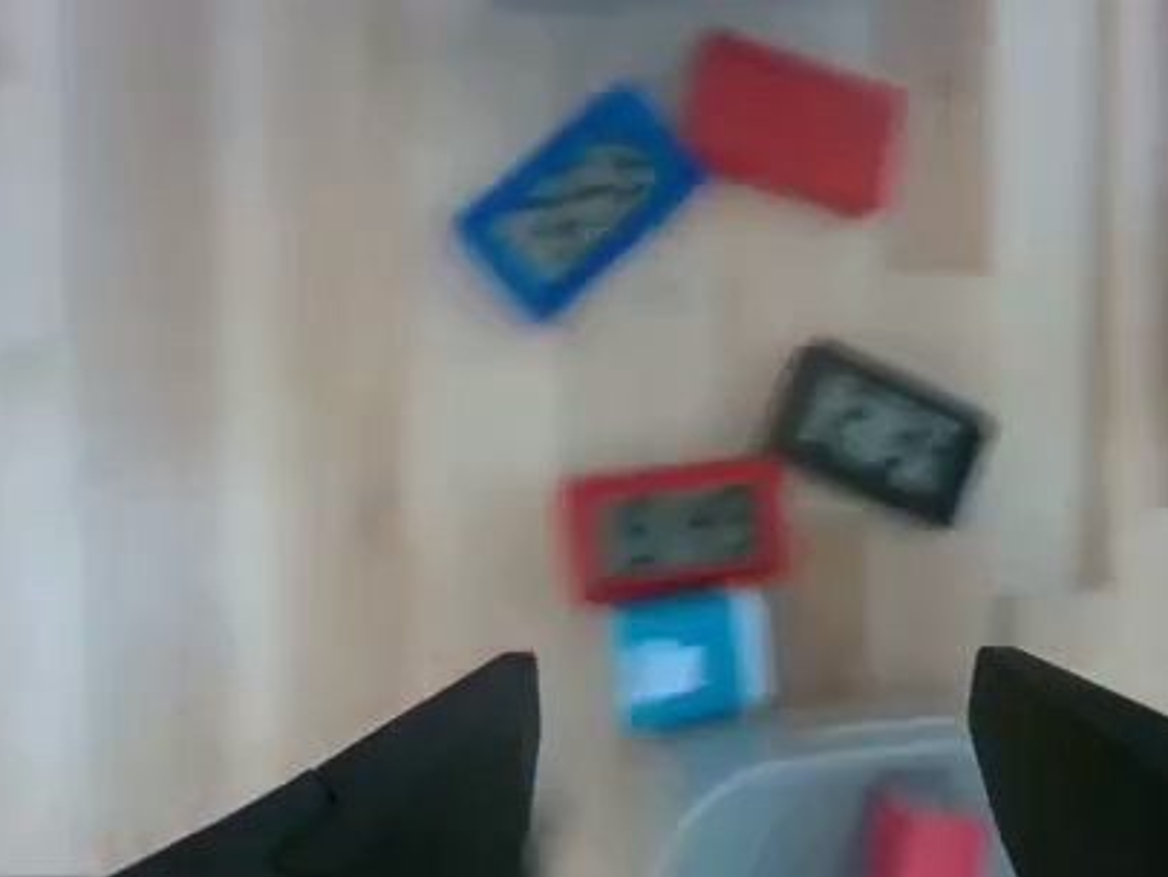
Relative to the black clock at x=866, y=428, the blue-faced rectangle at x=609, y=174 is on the left in the image.
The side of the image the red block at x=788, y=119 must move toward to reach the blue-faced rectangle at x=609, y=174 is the left.
